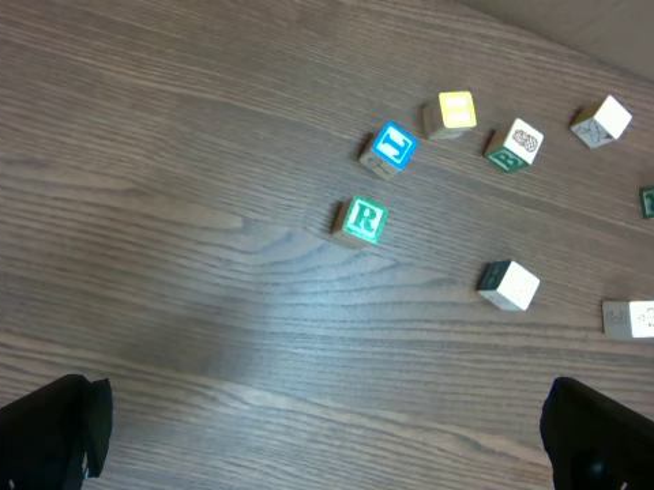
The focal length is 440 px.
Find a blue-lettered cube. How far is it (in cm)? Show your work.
Location: (386, 155)
Edges: (374, 172), (405, 131)
Apparent size = √((405 − 374)² + (172 − 131)²) = 51 px
True size ≈ 4.0 cm
Depth = focal length × true size / apparent size = 440 × 4.0 / 51 = 34.5 cm
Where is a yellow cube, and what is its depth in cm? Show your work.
Location: (450, 110)
Edges: (424, 119), (474, 111)
Apparent size = √((474 − 424)² + (119 − 111)²) = 51 px
True size ≈ 4.0 cm
Depth = focal length × true size / apparent size = 440 × 4.0 / 51 = 34.5 cm
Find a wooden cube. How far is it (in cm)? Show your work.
Location: (604, 117)
Edges: (587, 108), (617, 137)
Apparent size = √((617 − 587)² + (137 − 108)²) = 42 px
True size ≈ 3.8 cm
Depth = focal length × true size / apparent size = 440 × 3.8 / 42 = 39.8 cm
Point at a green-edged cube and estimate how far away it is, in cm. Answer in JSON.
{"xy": [363, 215], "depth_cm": 33.4}
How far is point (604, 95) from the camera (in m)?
0.44
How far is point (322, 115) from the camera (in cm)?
37.0
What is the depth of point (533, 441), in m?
0.38
